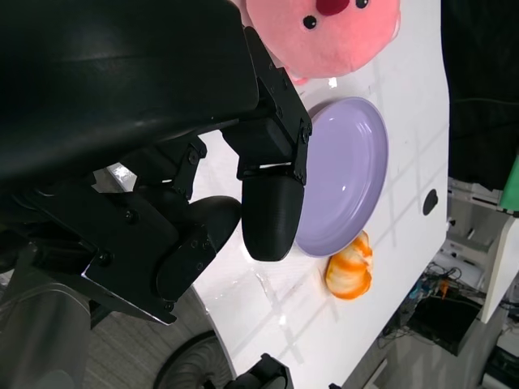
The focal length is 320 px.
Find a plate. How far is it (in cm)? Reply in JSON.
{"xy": [345, 174], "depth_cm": 43.9}
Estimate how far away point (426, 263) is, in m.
0.784
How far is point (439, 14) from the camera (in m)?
0.483
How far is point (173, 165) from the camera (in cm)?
12.1
